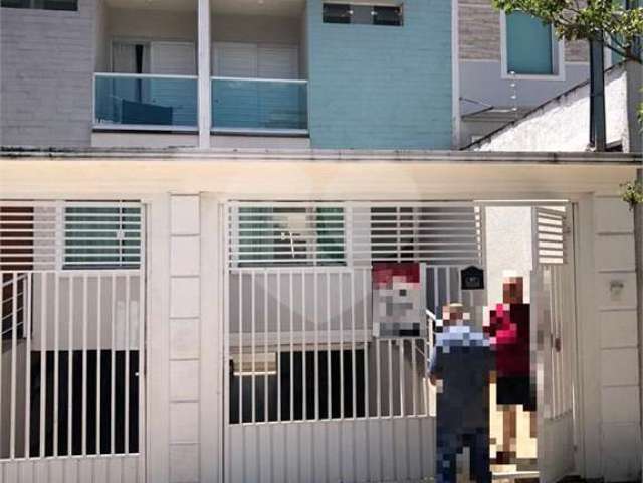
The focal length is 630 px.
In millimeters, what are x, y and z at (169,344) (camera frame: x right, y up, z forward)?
(-1259, -852, 5188)

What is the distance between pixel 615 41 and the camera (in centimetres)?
439

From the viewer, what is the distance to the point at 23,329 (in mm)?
5352

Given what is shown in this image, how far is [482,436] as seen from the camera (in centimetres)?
474

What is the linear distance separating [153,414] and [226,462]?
0.74m

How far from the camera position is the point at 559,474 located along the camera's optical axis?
218 inches

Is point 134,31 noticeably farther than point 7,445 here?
Yes

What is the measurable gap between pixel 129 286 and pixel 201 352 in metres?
0.82

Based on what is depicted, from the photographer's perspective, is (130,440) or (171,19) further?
(171,19)

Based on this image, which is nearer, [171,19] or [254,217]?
[254,217]

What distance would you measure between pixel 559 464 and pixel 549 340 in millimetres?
1084

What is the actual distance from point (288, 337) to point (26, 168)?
2.53 m

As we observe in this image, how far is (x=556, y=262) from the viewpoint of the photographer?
5840 mm

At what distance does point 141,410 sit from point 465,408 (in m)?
2.61

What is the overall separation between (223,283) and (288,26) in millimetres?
9032

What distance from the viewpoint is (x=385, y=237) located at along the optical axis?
18.5ft

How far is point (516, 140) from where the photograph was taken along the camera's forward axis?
27.1 feet

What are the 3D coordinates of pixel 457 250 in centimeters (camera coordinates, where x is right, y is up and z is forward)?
(123, -8, 565)

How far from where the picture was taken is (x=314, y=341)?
18.0ft

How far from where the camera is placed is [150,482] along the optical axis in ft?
16.9

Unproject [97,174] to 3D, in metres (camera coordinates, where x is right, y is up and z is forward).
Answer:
(-1.80, 0.54, 5.04)
